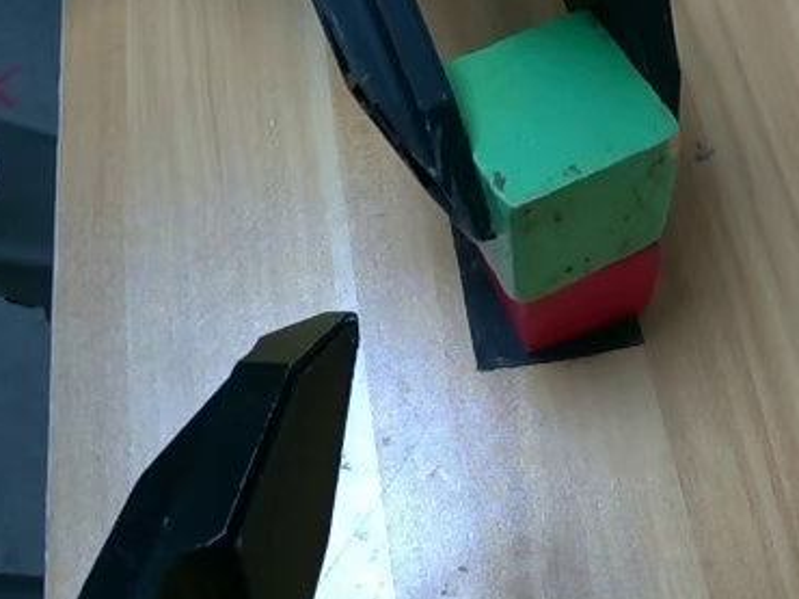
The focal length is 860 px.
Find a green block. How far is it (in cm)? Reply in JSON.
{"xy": [571, 132], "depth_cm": 17.1}
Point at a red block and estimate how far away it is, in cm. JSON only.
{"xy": [618, 293], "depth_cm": 23.3}
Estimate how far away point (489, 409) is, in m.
0.241
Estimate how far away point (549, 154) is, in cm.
16.9
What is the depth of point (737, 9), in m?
0.300
